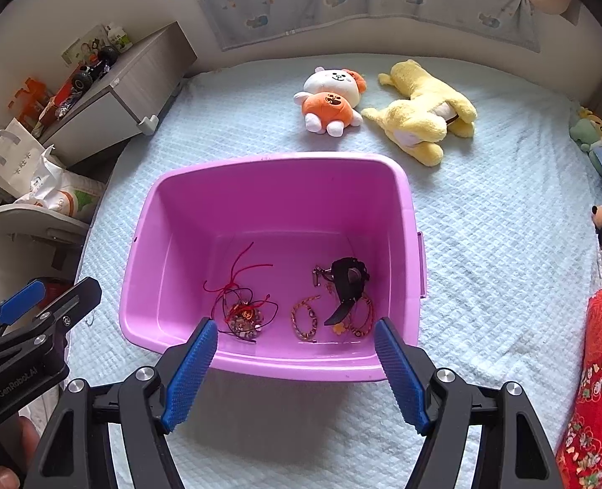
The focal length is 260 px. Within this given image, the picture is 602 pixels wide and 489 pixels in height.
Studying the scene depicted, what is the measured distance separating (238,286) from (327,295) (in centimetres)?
16.0

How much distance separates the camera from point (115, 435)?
14.56 inches

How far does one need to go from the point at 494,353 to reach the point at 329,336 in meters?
0.31

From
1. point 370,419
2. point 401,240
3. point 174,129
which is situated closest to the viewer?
point 401,240

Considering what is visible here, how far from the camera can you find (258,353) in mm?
406

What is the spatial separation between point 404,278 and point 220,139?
576mm

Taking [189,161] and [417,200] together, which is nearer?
[417,200]

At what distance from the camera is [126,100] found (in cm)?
49.1

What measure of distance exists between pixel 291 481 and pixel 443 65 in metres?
1.17

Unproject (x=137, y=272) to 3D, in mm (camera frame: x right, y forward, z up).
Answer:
(-228, 308, -36)

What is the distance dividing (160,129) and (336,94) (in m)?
0.57

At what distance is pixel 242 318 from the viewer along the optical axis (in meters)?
0.43

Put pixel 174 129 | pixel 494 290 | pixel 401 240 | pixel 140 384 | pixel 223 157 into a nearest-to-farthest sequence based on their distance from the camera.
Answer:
pixel 140 384, pixel 401 240, pixel 494 290, pixel 223 157, pixel 174 129

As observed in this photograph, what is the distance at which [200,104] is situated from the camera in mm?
707

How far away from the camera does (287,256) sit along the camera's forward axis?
1.517 feet

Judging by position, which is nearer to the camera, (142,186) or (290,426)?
(290,426)

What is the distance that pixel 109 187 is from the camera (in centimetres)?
64.7

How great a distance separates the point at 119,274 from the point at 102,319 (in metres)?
0.13

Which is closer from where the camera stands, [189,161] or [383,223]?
[383,223]

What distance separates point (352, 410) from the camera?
346mm

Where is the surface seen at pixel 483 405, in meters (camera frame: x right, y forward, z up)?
(0.066, 0.061, -0.056)

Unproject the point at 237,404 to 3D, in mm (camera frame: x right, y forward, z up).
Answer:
(-110, 379, -277)

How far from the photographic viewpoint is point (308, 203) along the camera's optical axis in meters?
0.39
